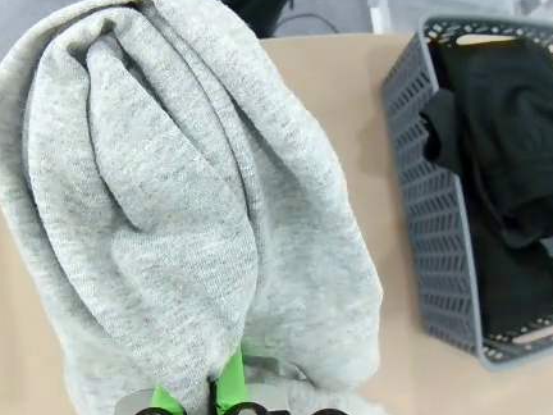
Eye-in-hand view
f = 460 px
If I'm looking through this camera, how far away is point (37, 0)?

131.7cm

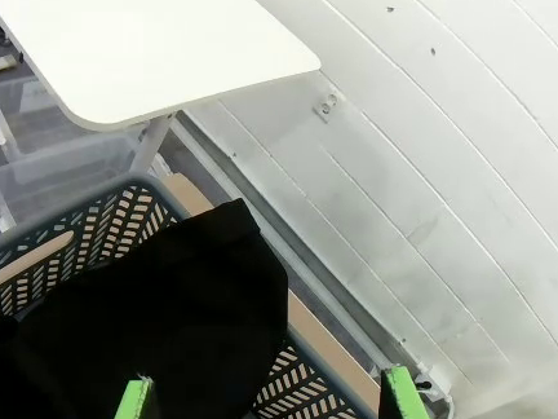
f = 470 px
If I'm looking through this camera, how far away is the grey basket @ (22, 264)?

31.2cm

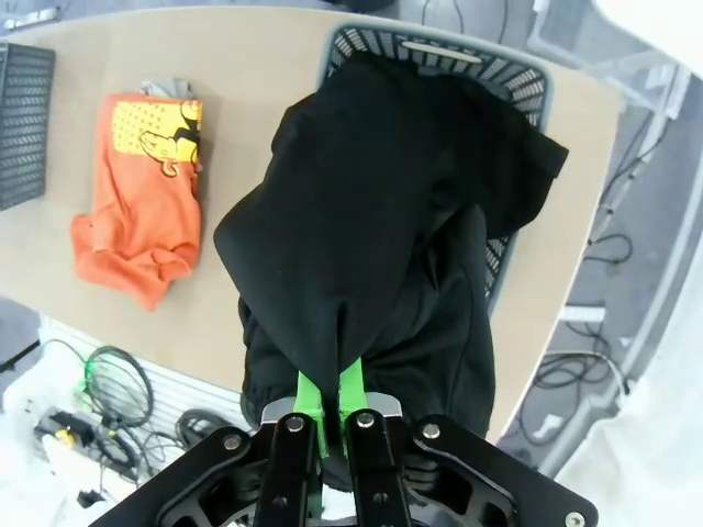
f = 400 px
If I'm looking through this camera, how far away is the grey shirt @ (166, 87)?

45.6cm

